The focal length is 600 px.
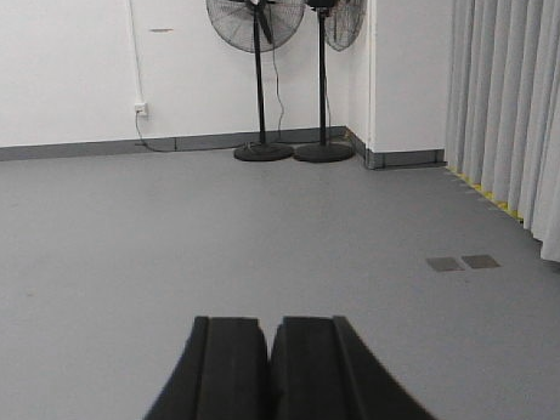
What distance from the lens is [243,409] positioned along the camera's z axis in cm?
9.3

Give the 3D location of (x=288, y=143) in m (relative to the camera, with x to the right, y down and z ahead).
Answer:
(0.055, -0.446, 4.045)

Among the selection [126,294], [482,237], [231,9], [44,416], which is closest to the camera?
[44,416]

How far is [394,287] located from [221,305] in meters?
0.608

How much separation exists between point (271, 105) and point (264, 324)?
2.379 meters

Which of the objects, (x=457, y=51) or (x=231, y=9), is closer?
(x=457, y=51)

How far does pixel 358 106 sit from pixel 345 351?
370.2cm

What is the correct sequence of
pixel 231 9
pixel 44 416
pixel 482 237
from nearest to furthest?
pixel 44 416 < pixel 482 237 < pixel 231 9

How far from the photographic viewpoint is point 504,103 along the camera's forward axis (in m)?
2.650

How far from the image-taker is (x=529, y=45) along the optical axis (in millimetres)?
2426

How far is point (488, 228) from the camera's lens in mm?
2582

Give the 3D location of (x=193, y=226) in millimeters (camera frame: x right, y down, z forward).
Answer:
(-397, 75, 2765)

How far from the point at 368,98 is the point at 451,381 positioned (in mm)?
2132

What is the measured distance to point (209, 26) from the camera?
3861 millimetres

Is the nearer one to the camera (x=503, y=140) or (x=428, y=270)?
(x=428, y=270)

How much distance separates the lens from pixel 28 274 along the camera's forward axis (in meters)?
2.374

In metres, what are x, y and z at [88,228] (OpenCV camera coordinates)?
(-0.896, 0.087, 2.813)

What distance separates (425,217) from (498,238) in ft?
1.151

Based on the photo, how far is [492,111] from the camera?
108.99 inches

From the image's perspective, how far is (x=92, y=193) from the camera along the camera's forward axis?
3.304 meters

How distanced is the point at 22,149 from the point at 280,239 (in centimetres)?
230.6

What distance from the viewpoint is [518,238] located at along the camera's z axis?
247.5cm
